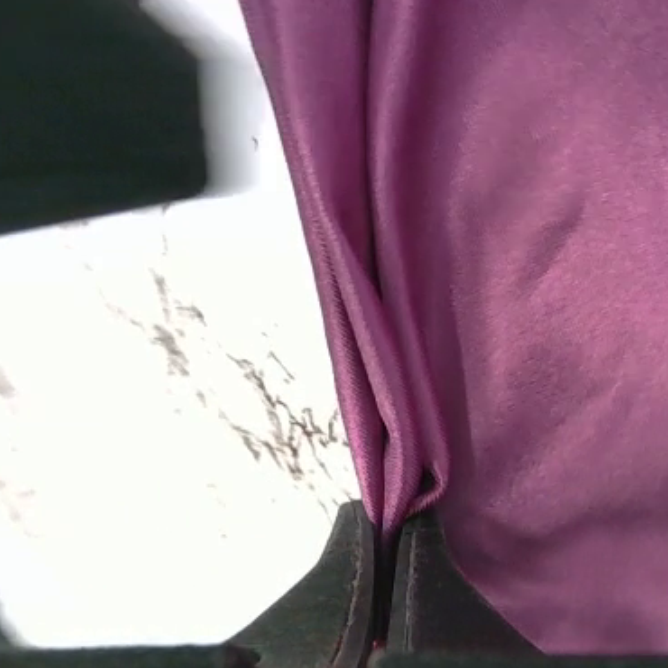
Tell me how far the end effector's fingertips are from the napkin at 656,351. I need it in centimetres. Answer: 6.4cm
